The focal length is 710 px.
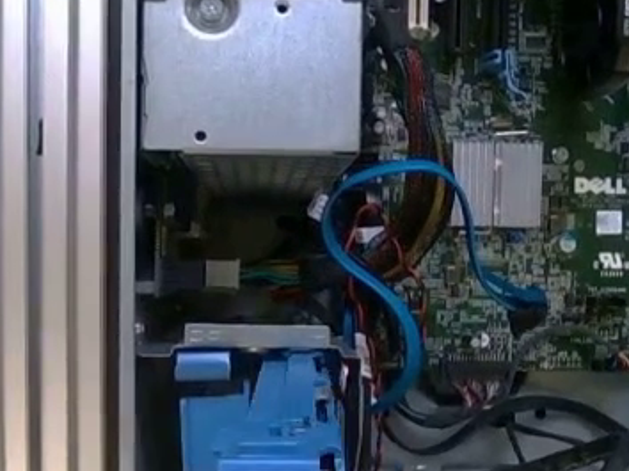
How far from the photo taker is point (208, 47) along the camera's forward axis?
0.670 feet

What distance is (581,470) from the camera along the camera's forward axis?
1.200 ft

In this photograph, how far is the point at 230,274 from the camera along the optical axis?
26.3cm

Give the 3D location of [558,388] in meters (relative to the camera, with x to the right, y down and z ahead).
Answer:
(0.126, 0.079, 0.368)

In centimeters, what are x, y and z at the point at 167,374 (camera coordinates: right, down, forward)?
(-4.6, 4.3, 21.3)

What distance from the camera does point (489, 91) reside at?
1.180 feet

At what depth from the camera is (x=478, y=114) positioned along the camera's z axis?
0.36 m

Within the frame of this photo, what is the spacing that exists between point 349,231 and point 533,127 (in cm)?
12.0

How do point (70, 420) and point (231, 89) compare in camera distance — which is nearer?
point (231, 89)

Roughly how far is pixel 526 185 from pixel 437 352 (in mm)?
91

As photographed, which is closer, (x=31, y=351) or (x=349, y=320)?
(x=349, y=320)

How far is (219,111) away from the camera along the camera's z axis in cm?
20.3

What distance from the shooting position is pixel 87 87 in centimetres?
36.2

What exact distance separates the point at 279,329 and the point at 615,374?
9.29 inches

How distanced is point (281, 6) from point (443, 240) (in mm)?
178

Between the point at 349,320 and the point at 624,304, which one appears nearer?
the point at 349,320

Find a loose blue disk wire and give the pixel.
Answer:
(409, 343)

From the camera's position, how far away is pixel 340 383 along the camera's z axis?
21.2cm
